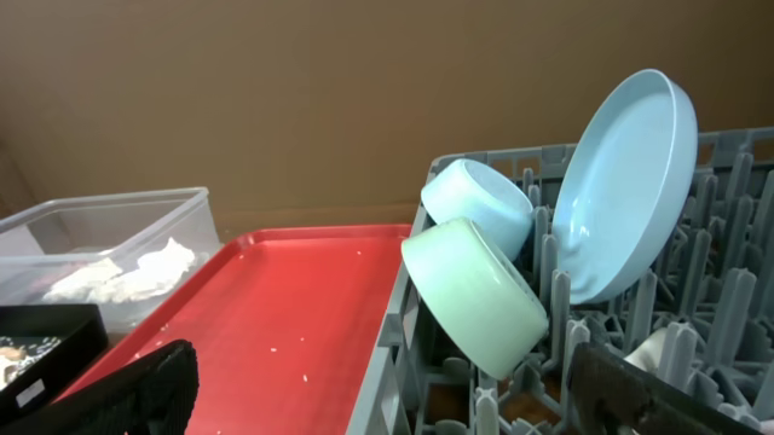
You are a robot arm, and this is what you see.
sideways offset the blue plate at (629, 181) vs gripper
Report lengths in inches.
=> 8 inches right, approximately.
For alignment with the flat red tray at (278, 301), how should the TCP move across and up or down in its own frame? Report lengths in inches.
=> It's 5 inches left and 8 inches down in the gripper's frame.
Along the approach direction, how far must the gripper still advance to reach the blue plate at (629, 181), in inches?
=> 9 inches from the fingertips.
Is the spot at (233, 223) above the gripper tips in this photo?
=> Yes.
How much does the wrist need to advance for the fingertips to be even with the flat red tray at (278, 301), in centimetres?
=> That'd be 30 centimetres.
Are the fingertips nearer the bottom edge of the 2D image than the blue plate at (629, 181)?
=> Yes.
